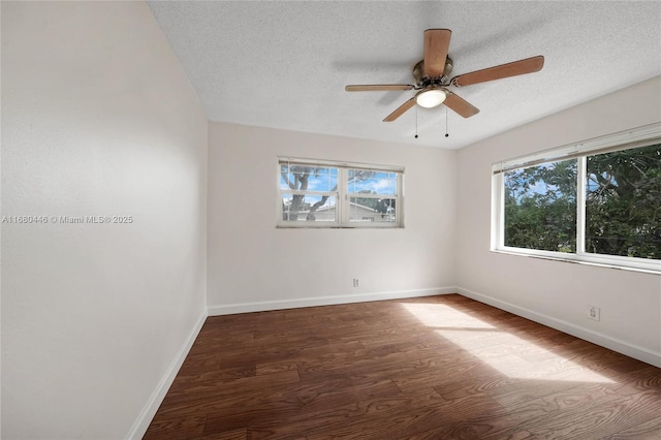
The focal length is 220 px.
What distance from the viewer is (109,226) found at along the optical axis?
962 mm

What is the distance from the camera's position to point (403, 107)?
6.21 ft

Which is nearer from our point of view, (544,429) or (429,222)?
(544,429)

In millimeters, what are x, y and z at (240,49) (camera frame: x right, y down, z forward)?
(-632, -1196, 1551)

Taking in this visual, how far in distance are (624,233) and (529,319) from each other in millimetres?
1250

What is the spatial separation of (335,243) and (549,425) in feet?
7.66

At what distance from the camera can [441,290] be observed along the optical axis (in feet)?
11.6

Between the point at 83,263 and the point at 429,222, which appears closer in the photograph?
the point at 83,263

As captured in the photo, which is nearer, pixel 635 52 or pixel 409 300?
pixel 635 52

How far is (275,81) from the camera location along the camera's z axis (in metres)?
1.89

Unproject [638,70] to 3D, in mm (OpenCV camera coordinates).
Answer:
(2391, -1158, 1720)

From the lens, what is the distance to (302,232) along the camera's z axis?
2973 mm

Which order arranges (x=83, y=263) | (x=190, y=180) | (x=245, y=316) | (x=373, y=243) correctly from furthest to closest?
1. (x=373, y=243)
2. (x=245, y=316)
3. (x=190, y=180)
4. (x=83, y=263)

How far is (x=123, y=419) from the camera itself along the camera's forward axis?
1037mm

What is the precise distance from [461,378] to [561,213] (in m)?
2.22

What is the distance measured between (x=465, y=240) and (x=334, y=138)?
2.56 meters

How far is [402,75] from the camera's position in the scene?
182cm

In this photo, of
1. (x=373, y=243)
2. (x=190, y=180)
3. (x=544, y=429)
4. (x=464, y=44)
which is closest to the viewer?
(x=544, y=429)

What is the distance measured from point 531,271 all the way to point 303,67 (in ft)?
10.7

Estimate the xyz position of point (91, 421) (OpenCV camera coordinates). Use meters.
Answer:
(-0.91, 0.77, 0.85)

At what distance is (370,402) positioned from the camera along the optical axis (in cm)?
142

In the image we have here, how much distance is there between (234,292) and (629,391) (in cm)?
345

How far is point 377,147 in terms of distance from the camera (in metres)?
3.26
